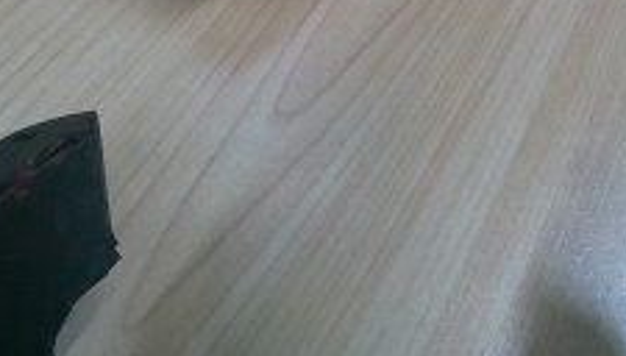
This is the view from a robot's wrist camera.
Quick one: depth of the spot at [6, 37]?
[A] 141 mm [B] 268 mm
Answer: A
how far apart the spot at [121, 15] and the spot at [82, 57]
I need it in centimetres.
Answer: 1.5 cm.
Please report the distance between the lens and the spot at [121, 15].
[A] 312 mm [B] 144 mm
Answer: B
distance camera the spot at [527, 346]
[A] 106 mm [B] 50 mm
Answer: A
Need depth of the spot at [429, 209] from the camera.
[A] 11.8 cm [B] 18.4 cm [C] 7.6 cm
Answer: A
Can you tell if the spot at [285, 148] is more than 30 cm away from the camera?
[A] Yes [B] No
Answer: B
